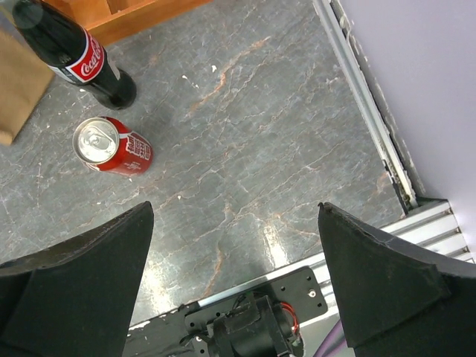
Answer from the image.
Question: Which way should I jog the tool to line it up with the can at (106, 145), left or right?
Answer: Confirmed: left.

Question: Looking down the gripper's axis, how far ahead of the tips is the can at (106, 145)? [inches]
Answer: I'd say 6.1 inches.

